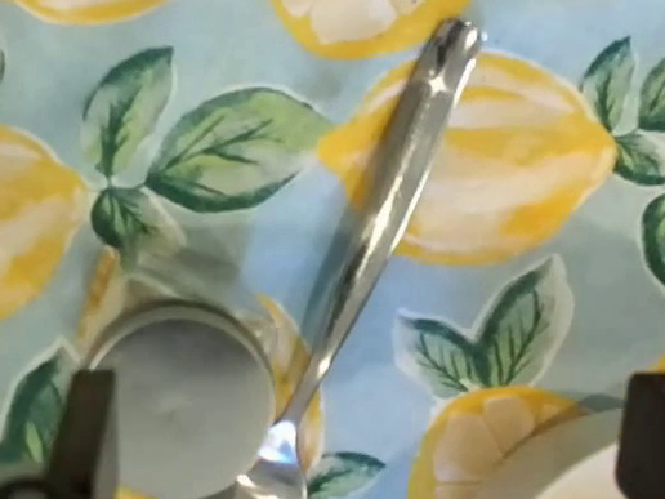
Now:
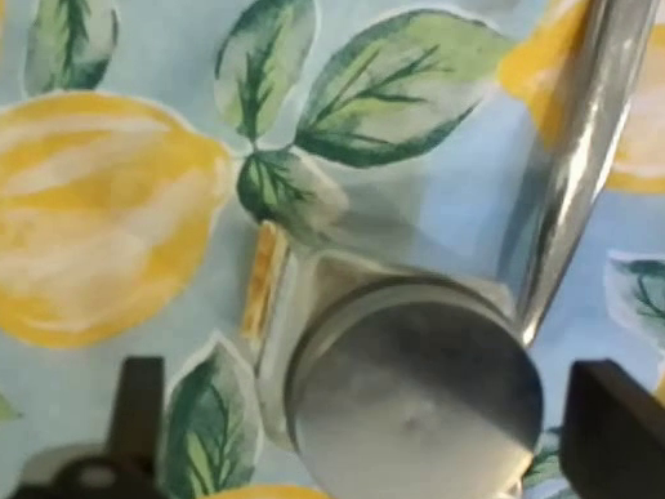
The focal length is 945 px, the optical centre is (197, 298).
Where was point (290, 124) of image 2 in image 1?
[142, 167]
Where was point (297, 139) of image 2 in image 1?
[147, 181]
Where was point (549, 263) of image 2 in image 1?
[345, 311]
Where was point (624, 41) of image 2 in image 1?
[423, 138]
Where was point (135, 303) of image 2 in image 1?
out of view
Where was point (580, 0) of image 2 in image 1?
[390, 99]
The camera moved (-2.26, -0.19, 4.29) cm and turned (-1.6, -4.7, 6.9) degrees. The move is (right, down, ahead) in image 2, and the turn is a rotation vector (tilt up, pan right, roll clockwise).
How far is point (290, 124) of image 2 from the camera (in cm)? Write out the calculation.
In image 1: (142, 167)
Lens distortion: small
Corrected for the turn = (142, 167) rotated by (1.6, 4.7, -6.9) degrees = (202, 143)
Shift in x = 202 - 290 = -88 px
Pixels from centre = 202 - 197 = 5 px
Depth = (focal length * move right - pixels from centre * move ahead) / shift = (945 * (-2.26) - 5 * 4.29) / (-88) = (-2135.7 - 21.45) / (-88) = -2157.15 / (-88) = 24.5 cm
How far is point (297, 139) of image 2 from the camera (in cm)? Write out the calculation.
In image 1: (147, 181)
Lens distortion: small
Corrected for the turn = (147, 181) rotated by (1.6, 4.7, -6.9) degrees = (209, 157)
Shift in x = 209 - 297 = -88 px
Pixels from centre = 209 - 197 = 12 px
Depth = (focal length * move right - pixels from centre * move ahead) / shift = (945 * (-2.26) - 12 * 4.29) / (-88) = (-2135.7 - 51.48) / (-88) = -2187.18 / (-88) = 24.9 cm
